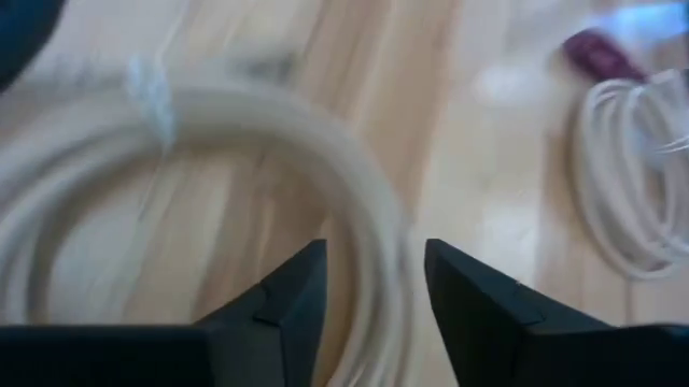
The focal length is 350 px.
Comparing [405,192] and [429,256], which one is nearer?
[429,256]

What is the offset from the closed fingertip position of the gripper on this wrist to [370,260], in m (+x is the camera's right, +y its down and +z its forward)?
(0.000, 0.008, 0.040)

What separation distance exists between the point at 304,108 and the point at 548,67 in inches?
7.85

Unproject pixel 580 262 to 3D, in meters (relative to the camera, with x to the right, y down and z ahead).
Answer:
(0.149, 0.042, 0.220)

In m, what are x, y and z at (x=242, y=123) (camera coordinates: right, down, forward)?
(-0.040, -0.029, 0.135)

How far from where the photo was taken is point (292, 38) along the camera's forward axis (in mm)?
154

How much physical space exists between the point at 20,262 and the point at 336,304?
0.100m

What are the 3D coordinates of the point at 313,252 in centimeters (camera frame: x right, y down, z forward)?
(-0.9, 1.5, 9.4)

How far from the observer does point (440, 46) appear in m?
0.199

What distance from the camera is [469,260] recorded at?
89 mm

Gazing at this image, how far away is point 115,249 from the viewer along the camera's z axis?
4.25 inches

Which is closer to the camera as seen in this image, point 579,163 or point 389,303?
point 389,303

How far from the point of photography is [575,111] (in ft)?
0.833

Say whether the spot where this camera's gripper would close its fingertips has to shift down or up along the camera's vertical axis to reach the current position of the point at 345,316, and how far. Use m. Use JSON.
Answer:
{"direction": "down", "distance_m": 0.029}

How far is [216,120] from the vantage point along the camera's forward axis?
0.131 m

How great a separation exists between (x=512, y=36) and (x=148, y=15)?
22.0 centimetres

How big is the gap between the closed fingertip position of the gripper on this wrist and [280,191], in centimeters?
5.0

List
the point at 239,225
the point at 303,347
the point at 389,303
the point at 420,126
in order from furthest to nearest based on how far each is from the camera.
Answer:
the point at 420,126 → the point at 389,303 → the point at 239,225 → the point at 303,347

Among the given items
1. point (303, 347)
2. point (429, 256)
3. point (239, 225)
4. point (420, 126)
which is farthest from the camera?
point (420, 126)

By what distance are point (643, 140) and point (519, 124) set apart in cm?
15.2

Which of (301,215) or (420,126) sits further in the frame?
(420,126)

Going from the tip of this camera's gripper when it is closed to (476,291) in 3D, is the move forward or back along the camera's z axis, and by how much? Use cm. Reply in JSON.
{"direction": "back", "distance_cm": 3.7}

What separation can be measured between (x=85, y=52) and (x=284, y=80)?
2.72 inches

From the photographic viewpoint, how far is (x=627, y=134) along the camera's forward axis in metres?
0.229

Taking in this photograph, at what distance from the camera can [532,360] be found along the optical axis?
55mm

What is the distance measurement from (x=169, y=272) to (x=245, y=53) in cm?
9.0

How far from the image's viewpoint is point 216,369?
3.6cm
